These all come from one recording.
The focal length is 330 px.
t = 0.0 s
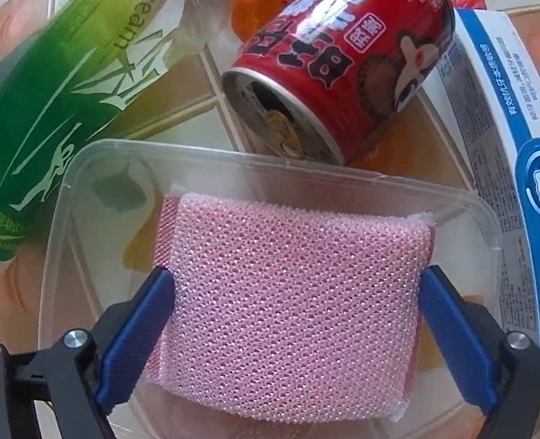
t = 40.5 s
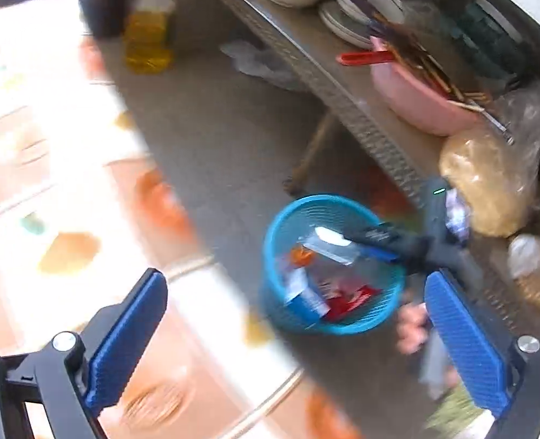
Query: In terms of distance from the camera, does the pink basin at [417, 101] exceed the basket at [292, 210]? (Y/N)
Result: N
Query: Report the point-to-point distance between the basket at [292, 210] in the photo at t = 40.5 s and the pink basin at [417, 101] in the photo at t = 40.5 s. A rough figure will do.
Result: About 272mm.
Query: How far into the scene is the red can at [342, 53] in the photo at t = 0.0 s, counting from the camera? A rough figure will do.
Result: 97mm from the camera.
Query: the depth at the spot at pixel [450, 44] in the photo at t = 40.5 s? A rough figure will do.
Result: Maybe 507mm.
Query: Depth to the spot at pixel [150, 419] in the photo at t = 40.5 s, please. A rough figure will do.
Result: It's about 149mm away.
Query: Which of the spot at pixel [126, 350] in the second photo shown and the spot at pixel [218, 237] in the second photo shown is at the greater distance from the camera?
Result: The spot at pixel [218, 237] in the second photo shown is deeper.
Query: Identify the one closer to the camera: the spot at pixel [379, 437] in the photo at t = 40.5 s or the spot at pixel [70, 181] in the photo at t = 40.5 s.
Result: Should be the spot at pixel [70, 181] in the photo at t = 40.5 s.
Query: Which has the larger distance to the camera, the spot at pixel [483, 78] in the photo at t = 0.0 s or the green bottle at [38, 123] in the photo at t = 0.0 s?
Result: The spot at pixel [483, 78] in the photo at t = 0.0 s.
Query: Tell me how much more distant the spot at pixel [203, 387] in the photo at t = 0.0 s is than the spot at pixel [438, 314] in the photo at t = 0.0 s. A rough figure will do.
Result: About 23mm.
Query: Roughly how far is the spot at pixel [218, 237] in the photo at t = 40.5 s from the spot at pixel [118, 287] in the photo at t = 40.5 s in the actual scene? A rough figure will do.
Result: ~548mm
